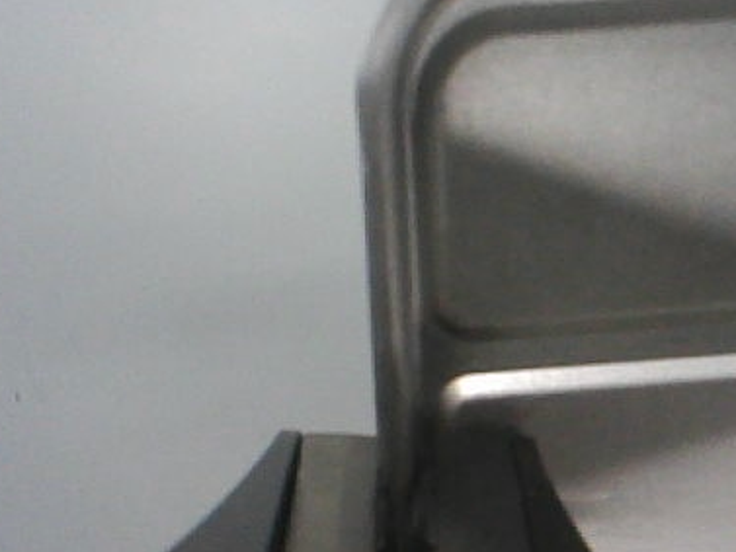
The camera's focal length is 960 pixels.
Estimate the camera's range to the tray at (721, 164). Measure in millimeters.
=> 123 mm
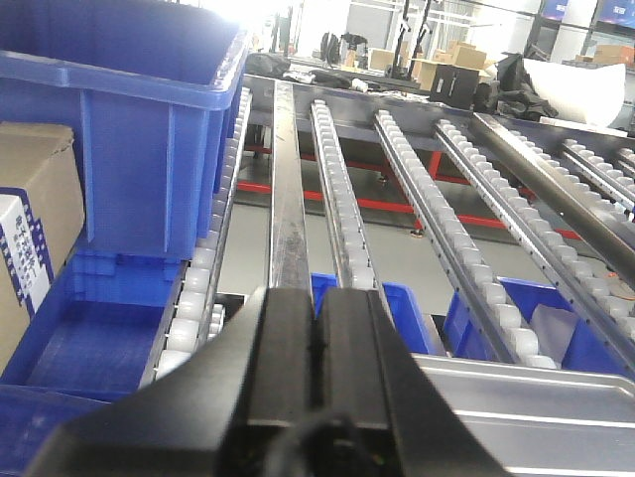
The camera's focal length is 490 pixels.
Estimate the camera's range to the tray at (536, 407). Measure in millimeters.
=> 387 mm
